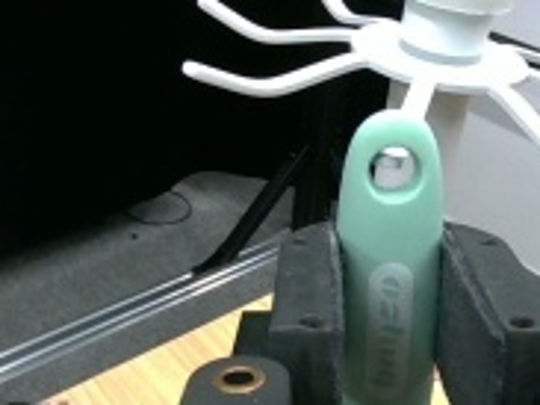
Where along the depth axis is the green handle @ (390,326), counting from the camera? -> 0.108 m
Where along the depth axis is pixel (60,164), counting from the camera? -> 1.534 m
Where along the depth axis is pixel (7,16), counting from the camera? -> 1.290 m
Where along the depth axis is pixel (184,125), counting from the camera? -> 1.722 m
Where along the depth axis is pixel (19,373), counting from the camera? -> 1.422 m
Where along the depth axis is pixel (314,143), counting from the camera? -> 1.655 m
